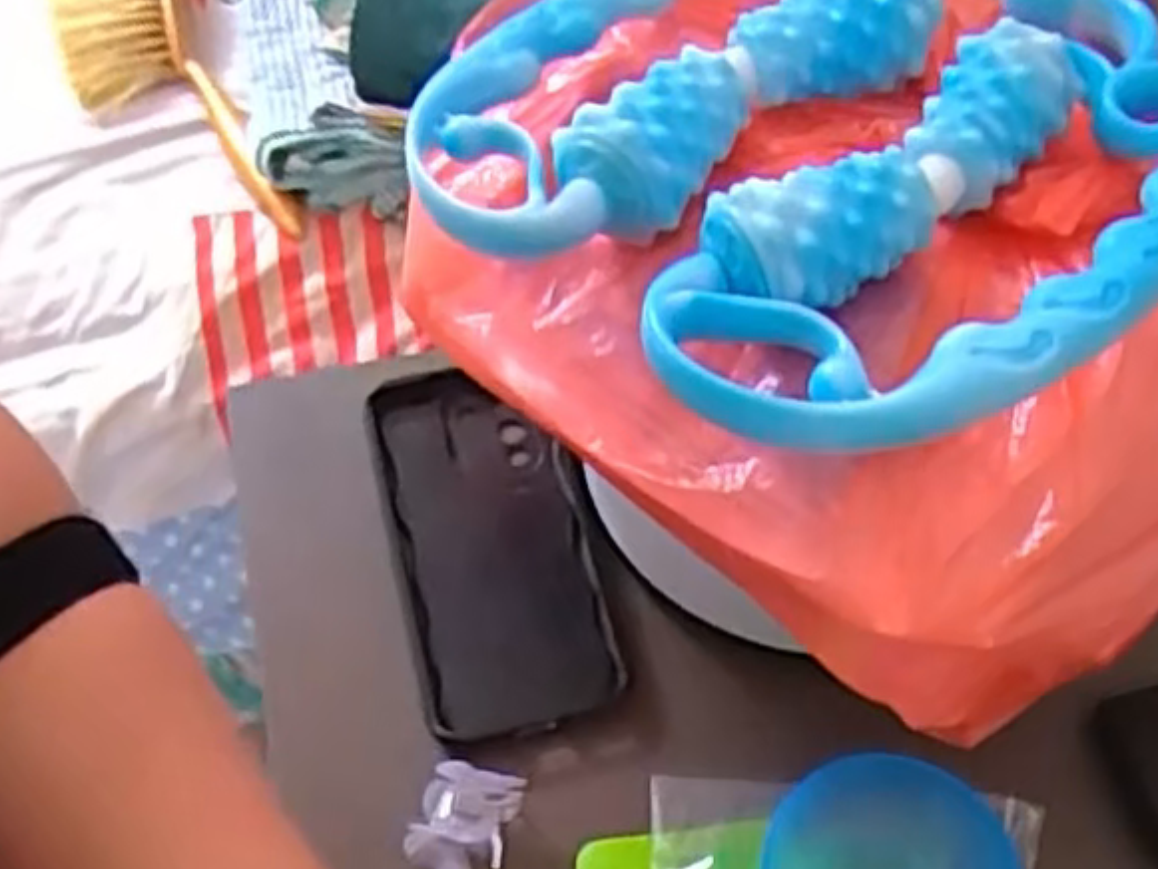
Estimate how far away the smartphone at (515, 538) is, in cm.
52.6
